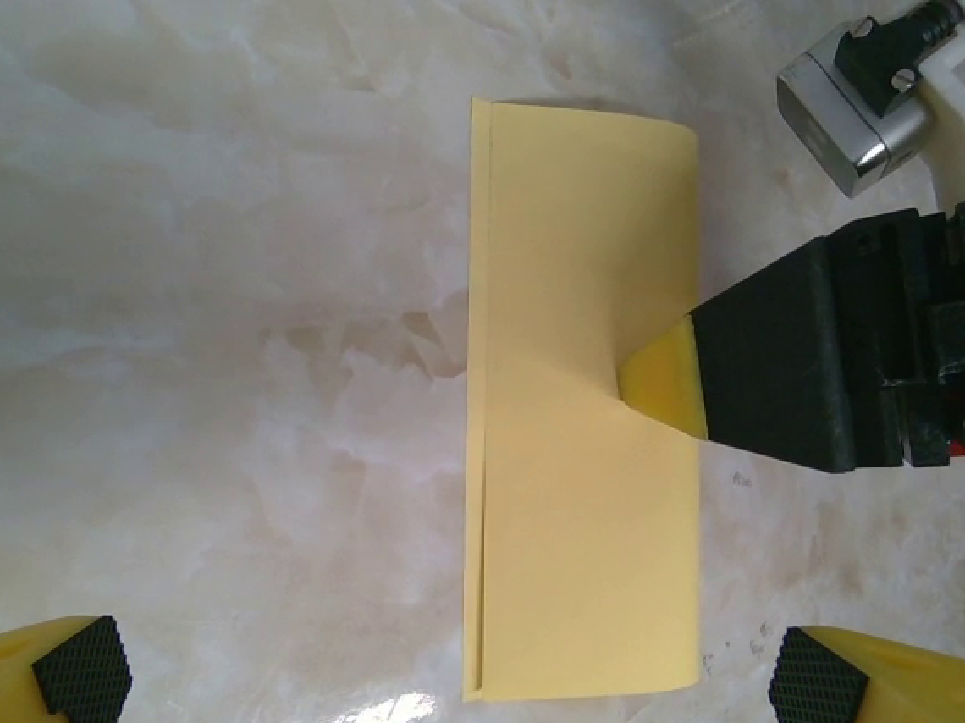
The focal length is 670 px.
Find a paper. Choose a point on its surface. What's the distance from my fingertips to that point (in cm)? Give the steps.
Where the fingertips would meet: at (449, 655), depth ≈ 9.4 cm
Paper: at (584, 207), depth ≈ 23.0 cm
Forward = object depth - fingertip depth = 23.0 - 9.4 = 13.6 cm
Right of the fingertips ≈ 4.8 cm
Down from the fingertips ≈ -10.5 cm
Distance = √(forward² + right² + down²) = √(13.6² + 4.8² + (-10.5)²) = 17.8 cm
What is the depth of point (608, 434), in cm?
22.8
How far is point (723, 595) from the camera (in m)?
0.283
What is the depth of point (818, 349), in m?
0.165
